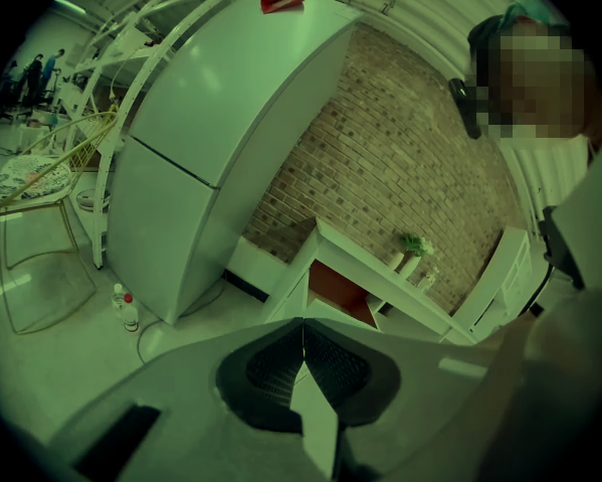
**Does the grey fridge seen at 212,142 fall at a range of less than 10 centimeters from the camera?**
No.

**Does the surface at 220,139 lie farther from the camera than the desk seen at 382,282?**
No.

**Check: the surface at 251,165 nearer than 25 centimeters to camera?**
No.

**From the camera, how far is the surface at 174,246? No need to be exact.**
40 centimeters.

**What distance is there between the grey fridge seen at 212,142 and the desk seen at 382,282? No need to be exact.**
65 centimeters.

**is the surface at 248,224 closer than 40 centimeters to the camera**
No.

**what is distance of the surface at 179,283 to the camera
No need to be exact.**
44 centimeters.

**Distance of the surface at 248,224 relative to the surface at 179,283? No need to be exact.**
62 centimeters.

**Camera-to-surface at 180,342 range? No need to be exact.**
50 centimeters.

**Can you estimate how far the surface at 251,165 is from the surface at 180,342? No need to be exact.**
81 centimeters.

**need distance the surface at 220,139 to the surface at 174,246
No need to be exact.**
35 centimeters.

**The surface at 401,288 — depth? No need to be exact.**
40 centimeters.

